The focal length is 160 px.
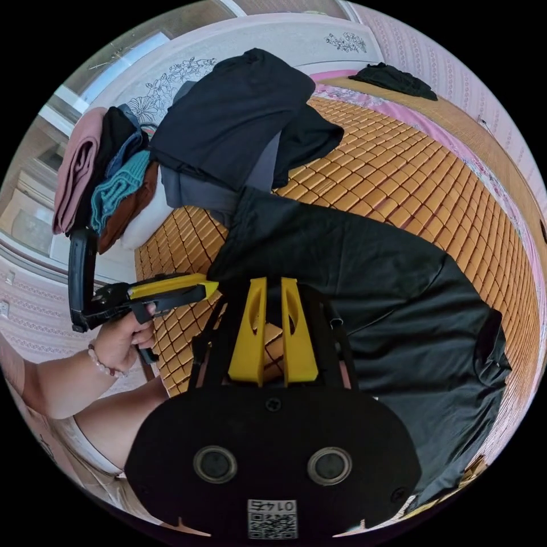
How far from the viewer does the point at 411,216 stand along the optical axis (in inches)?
6.21

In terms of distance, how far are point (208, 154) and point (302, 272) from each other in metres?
0.20

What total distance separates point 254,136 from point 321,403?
261mm

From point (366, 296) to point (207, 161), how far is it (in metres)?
0.26

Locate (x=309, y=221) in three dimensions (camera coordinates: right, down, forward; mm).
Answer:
(47, -76, 202)

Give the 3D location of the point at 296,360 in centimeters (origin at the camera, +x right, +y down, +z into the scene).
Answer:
(1.0, 3.5, 6.3)

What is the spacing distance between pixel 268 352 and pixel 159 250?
321 mm

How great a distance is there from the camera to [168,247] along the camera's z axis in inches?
11.64

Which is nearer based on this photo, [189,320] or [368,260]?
[368,260]

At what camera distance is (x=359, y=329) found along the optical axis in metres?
0.15

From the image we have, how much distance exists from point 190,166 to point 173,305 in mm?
188

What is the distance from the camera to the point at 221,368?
2.31 inches

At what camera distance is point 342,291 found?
0.17 meters

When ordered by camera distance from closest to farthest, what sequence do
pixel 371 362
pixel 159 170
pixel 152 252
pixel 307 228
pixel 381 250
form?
1. pixel 371 362
2. pixel 381 250
3. pixel 307 228
4. pixel 159 170
5. pixel 152 252

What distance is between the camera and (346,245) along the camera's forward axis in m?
0.18

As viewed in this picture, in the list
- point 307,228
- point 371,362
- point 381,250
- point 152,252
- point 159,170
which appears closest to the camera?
point 371,362

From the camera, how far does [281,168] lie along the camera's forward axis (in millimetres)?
195

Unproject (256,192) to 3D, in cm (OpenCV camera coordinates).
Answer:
(-2.3, -11.6, 19.6)

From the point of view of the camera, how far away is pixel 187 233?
0.28 meters

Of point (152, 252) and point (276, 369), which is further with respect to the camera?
point (152, 252)

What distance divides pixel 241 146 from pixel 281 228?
0.412 feet

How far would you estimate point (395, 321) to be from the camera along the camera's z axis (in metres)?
0.14

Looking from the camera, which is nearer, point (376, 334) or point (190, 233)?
point (376, 334)
